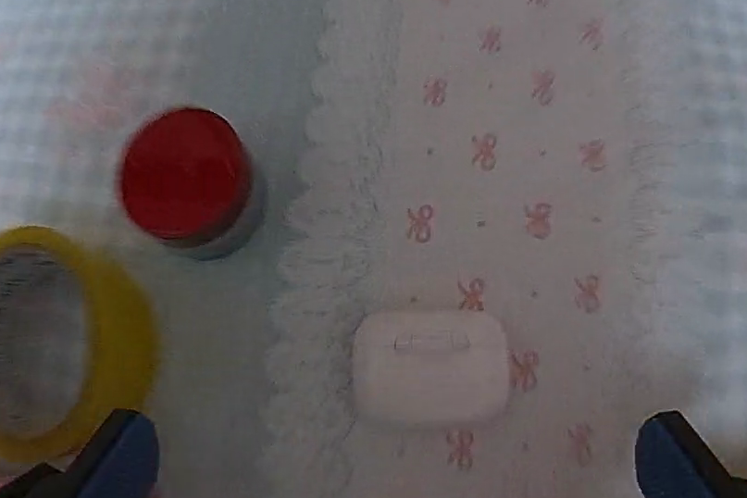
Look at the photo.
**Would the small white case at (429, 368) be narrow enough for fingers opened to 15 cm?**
Yes.

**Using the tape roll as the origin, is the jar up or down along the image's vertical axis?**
Up.

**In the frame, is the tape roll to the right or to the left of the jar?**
Left.

